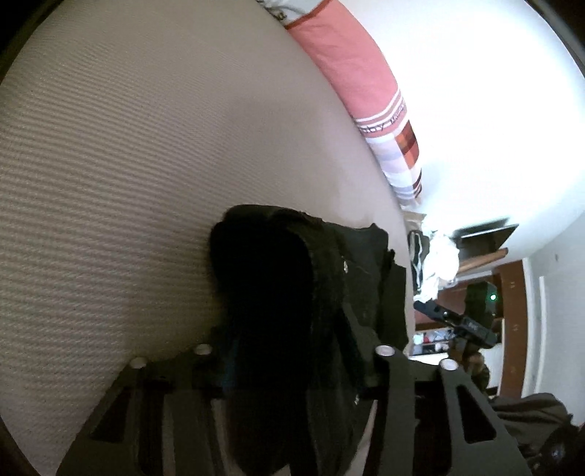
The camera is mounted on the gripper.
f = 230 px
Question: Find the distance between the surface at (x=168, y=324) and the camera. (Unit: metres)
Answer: About 0.087 metres from the camera.

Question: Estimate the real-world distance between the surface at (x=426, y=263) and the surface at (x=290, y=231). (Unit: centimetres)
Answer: They're about 146.0 centimetres apart.

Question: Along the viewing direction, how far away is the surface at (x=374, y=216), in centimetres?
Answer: About 43.9 centimetres.

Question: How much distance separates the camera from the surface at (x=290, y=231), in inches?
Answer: The depth is 3.7 inches.

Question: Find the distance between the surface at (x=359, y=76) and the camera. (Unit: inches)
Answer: Close to 14.4 inches.

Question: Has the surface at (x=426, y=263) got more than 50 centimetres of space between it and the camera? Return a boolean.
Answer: True

